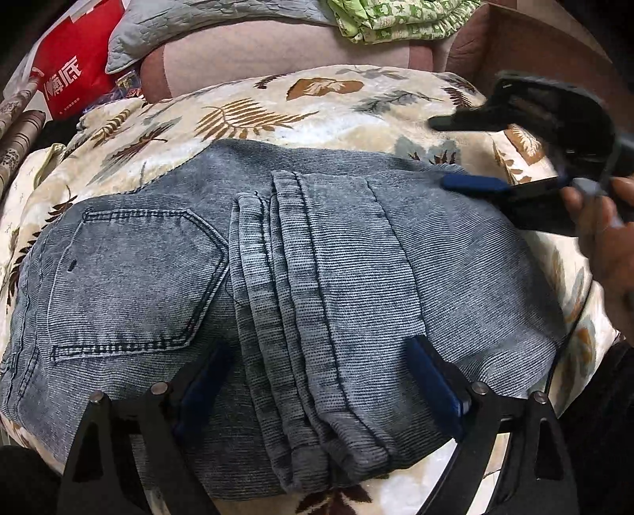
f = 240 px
<question>Report the point-to-point distance between the surface at (415, 229) and the leaf-patterned blanket at pixel (246, 115). Answer in mm. Reply in plain English.</question>
<answer>The direct distance between the surface at (415, 229) and the leaf-patterned blanket at pixel (246, 115) works out to 265 millimeters.</answer>
<question>Depth reading at the surface at (415, 229)? Answer in mm. Reply in plain English.</question>
<answer>From where the picture was taken, the surface at (415, 229) is about 136 millimeters away.</answer>
<question>distance from camera to the surface at (232, 201)? Answer in mm. Reply in plain English.</question>
<answer>Measured from the camera, the surface at (232, 201) is 147 millimeters away.</answer>
<question>Camera distance of the leaf-patterned blanket at pixel (246, 115)? Answer in mm. Reply in plain English.</question>
<answer>The leaf-patterned blanket at pixel (246, 115) is at a depth of 261 millimeters.</answer>
